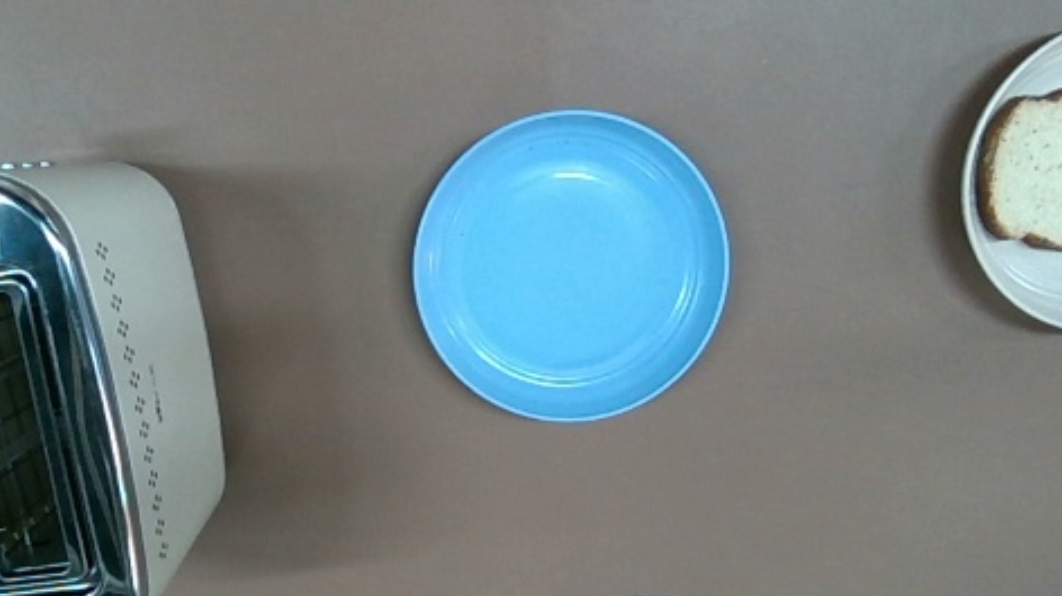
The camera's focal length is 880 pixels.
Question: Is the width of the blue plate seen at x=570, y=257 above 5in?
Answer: yep

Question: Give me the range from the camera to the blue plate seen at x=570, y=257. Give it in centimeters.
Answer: About 56cm.

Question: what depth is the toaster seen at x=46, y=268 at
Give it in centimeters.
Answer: Around 39cm.

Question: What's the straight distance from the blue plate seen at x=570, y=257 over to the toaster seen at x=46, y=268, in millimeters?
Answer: Roughly 315mm.

